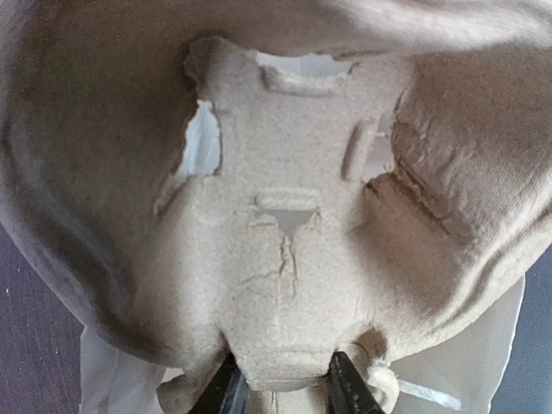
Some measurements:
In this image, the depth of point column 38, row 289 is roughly 32 cm.
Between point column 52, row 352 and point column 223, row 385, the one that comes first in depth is point column 223, row 385.
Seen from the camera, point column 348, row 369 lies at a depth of 8 cm.
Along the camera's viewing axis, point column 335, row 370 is 8 cm out.
